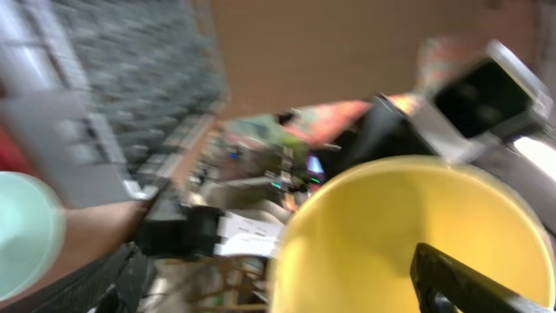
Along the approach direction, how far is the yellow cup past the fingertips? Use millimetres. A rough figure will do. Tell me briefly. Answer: The yellow cup is 19 millimetres ahead.
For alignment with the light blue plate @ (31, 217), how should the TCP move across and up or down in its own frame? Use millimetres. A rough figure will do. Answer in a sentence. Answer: It's 273 millimetres left and 124 millimetres down in the gripper's frame.
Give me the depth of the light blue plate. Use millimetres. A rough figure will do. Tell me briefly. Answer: Its depth is about 309 millimetres.
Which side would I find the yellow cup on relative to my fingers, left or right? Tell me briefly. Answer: That's right.
